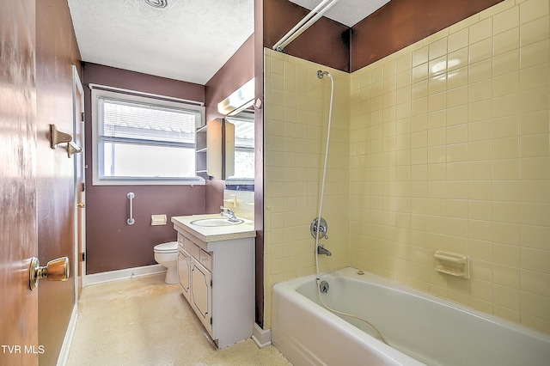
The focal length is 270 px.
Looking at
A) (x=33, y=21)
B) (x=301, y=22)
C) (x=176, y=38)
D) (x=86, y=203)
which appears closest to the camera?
(x=33, y=21)

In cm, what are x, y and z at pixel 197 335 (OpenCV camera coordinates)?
(-59, 116, 202)

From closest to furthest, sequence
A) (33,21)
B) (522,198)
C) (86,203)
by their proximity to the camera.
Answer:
(33,21), (522,198), (86,203)

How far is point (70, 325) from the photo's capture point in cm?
196

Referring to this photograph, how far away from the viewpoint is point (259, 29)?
6.35 feet

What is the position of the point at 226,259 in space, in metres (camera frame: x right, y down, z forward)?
(-0.35, 0.54, 1.90)

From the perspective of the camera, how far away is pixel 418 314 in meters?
1.68

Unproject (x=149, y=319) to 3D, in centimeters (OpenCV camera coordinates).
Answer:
(-105, 115, 224)

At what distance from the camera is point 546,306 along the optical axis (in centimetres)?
127

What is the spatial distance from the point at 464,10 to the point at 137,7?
229cm

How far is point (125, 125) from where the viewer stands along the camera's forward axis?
319 centimetres

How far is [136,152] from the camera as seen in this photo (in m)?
3.25

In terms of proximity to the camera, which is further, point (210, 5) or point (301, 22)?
point (210, 5)

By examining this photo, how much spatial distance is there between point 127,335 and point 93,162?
1.95 metres

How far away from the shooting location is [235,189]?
9.12 feet

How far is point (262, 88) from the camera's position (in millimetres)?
1919

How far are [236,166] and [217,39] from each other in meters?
1.22

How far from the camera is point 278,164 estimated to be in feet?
6.39

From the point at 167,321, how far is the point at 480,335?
2.16m

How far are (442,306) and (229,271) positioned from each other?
4.47ft

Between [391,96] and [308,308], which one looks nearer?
[308,308]

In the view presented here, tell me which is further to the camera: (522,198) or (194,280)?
(194,280)

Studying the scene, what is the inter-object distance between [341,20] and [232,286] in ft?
7.54
